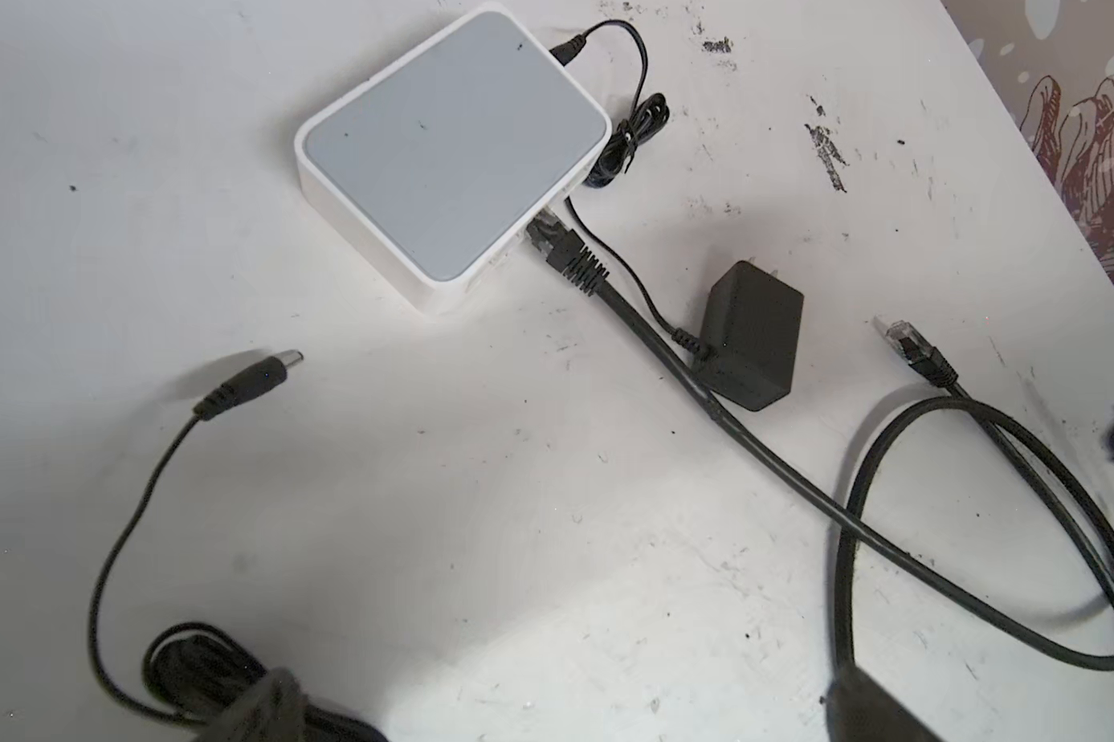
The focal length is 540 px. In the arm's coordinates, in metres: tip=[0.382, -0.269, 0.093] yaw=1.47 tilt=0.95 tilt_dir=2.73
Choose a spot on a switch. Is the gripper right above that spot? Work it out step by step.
Switch: pixel (454, 142)
Going straight down, the gripper lands at: (449, 671)
Gap right in the picture ≈ -0.019 m
Gap up in the picture ≈ 0.157 m
Picture right, in the arm's axes = (cos(yaw), sin(yaw)) = (cos(1.47), sin(1.47)) = (0.101, 0.995)
Picture up, in the arm's axes = (-sin(yaw), cos(yaw)) = (-0.995, 0.101)
Move = gap right · picture right + gap up · picture up = -0.019 · (0.101, 0.995) + 0.157 · (-0.995, 0.101) = (-0.158, -0.003) m
Goal = tip + move = (0.382, -0.269) + (-0.158, -0.003) = (0.224, -0.272) m
Distance to move = √((-0.158)² + (-0.003)²) = 0.158 m
Lined up (within 0.02 m)? 0.158 ≥ 0.02, so no
